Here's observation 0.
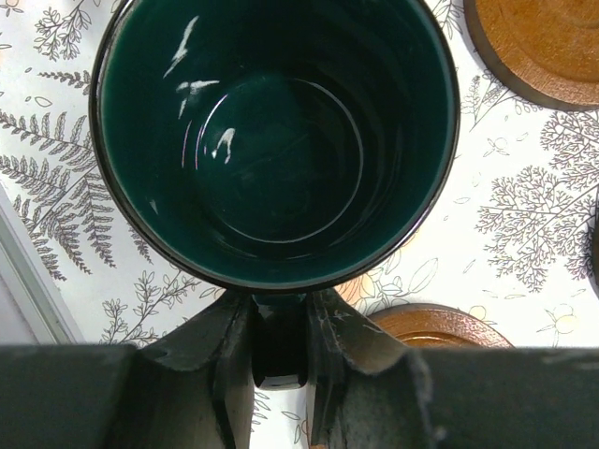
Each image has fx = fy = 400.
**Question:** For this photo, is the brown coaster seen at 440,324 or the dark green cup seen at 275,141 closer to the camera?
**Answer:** the dark green cup

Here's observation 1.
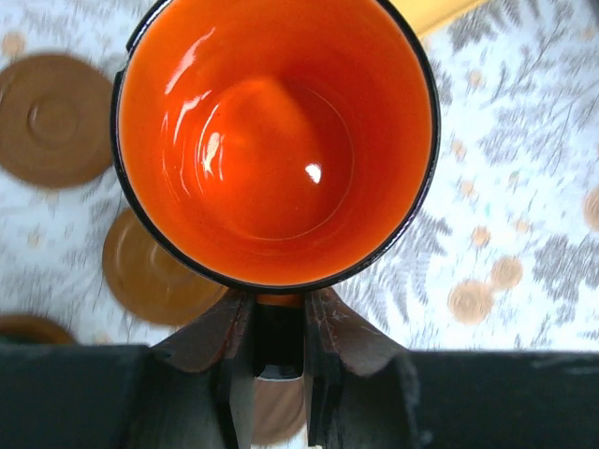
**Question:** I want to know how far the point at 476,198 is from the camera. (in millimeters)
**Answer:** 348 mm

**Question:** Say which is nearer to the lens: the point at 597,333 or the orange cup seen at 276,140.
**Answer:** the orange cup seen at 276,140

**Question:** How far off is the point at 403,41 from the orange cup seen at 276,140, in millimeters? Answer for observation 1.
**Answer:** 59 mm

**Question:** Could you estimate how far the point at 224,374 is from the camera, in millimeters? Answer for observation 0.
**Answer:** 65 mm

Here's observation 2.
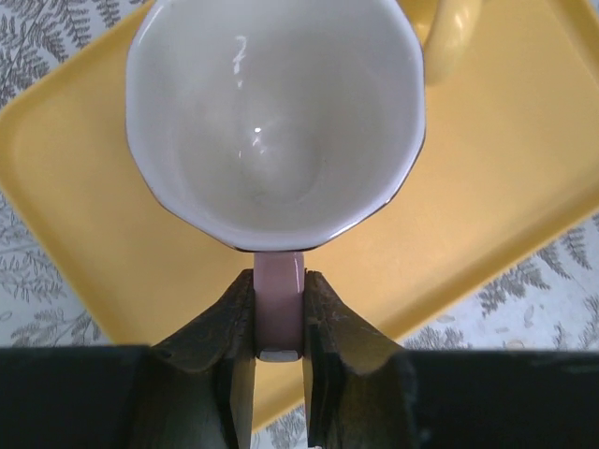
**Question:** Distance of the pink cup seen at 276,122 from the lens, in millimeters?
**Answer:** 146 mm

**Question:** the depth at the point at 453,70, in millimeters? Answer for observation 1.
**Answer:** 347 mm

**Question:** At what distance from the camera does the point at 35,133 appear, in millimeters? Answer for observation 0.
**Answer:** 189 mm

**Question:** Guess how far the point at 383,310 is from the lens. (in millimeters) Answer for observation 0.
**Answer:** 194 mm

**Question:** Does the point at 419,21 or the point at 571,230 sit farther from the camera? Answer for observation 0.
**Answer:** the point at 571,230

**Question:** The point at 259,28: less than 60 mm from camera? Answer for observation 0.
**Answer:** no

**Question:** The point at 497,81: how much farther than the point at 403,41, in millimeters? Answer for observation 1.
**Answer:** 241 mm

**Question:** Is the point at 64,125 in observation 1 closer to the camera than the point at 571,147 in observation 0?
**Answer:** no

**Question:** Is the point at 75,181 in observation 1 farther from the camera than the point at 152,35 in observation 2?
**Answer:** yes

